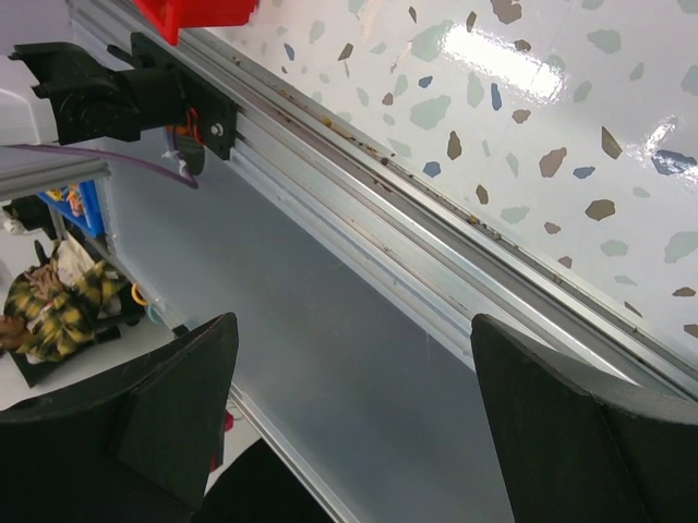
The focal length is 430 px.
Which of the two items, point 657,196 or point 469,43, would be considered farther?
point 469,43

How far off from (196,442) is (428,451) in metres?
0.397

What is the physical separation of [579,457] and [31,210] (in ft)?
5.472

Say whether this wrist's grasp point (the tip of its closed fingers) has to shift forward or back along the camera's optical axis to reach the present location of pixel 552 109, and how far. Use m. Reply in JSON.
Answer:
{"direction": "forward", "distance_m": 0.096}

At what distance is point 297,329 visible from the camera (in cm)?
53.9

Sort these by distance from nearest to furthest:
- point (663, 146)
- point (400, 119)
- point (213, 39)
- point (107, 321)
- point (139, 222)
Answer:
point (663, 146) < point (400, 119) < point (213, 39) < point (139, 222) < point (107, 321)

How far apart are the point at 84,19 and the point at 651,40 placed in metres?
0.693

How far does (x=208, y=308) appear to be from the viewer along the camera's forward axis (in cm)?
71.3

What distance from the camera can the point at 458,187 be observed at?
1.007 ft

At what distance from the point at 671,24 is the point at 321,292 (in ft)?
1.182

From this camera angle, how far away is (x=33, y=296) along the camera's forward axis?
214.5cm

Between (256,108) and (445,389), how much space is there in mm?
328

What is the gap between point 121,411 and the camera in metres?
0.074

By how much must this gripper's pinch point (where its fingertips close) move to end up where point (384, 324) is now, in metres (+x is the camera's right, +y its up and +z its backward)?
(0.028, -0.037, -0.272)

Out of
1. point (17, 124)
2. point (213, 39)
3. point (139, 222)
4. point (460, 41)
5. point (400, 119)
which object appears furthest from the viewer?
point (139, 222)

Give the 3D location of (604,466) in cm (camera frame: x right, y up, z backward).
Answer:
(3.9, -3.2, -6.8)

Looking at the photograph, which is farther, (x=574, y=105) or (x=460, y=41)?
(x=460, y=41)

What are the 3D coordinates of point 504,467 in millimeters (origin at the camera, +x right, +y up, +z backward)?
(39, -54, -114)

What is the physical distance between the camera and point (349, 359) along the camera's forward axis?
1.598ft

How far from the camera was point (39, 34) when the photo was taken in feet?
1.986

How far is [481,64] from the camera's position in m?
0.262

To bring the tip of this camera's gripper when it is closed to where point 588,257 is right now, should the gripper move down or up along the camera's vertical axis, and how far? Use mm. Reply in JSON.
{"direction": "up", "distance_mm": 24}

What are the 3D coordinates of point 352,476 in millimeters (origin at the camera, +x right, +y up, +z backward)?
(-7, -293, -600)

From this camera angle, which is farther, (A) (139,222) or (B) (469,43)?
(A) (139,222)

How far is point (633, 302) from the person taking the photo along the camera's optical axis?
0.845 ft

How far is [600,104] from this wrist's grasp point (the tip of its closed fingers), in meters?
0.187

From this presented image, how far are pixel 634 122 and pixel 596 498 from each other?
216 millimetres
